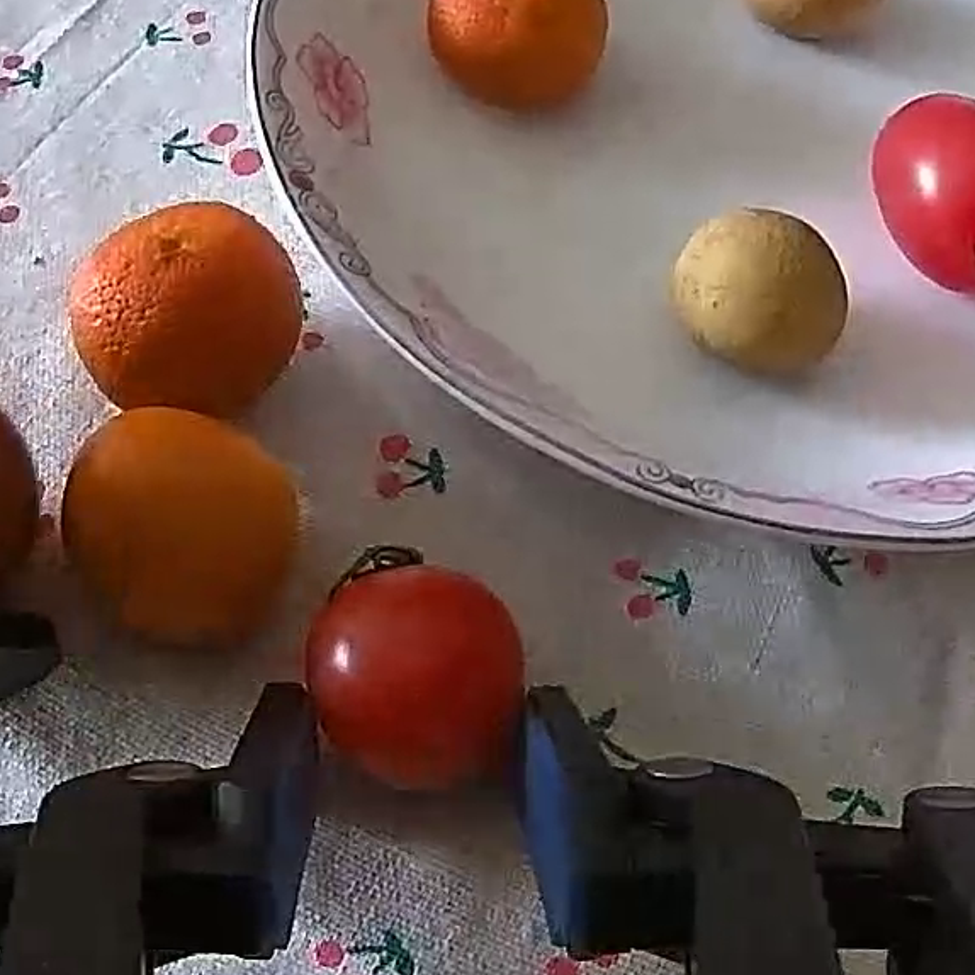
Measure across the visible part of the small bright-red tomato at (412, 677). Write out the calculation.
Actual size ≈ 2.6 cm
Endpoints: (378, 781), (448, 570)
Size in pixels = √((448 - 378)² + (781 - 570)²) = 222 px
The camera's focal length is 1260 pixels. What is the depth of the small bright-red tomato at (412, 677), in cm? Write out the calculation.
Depth = focal length · actual size / size in pixels = 1260 · 2.6 / 222 = 14.8 cm
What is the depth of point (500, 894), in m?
0.16
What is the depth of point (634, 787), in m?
0.11
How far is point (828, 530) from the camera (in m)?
0.15
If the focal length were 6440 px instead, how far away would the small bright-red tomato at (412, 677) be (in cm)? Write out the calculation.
Depth = focal length · actual size / size in pixels = 6440 · 2.6 / 222 = 75.4 cm
